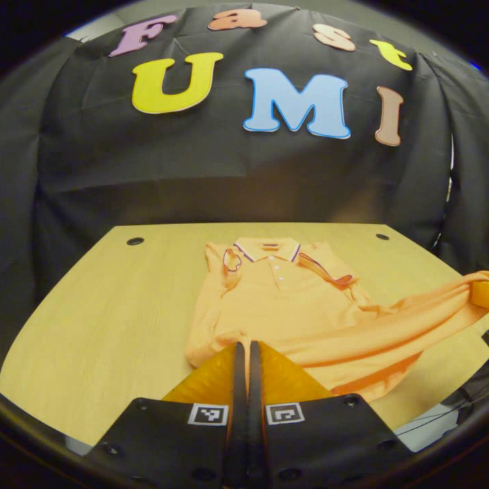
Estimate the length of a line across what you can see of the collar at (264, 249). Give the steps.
Physical size ≈ 16.7 cm
Edge pixels: (238, 249), (299, 250)
Size in the image = √((299 − 238)² + (250 − 249)²) = 61 px
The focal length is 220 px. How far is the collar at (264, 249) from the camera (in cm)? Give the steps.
Depth = focal length × physical size / size in the image = 220 × 16.7 / 61 = 60.2 cm
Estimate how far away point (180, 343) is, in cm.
30.0
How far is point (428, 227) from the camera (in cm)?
81.9
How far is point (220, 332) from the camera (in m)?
0.33
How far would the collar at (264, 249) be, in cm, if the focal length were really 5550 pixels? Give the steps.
Depth = focal length × physical size / size in the image = 5550 × 16.7 / 61 = 1519.4 cm
